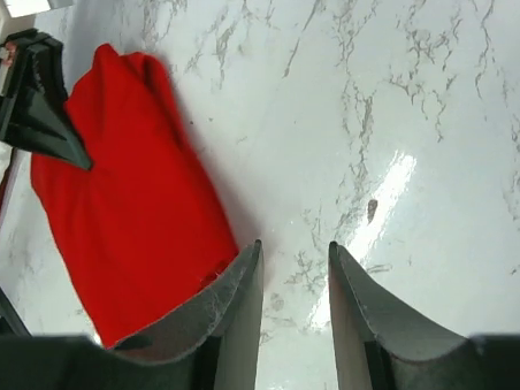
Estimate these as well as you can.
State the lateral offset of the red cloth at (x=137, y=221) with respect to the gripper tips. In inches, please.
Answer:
About 5.8 in left.
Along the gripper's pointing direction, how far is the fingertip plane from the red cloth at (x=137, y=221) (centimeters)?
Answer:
Roughly 16.8 cm ahead of the tips.
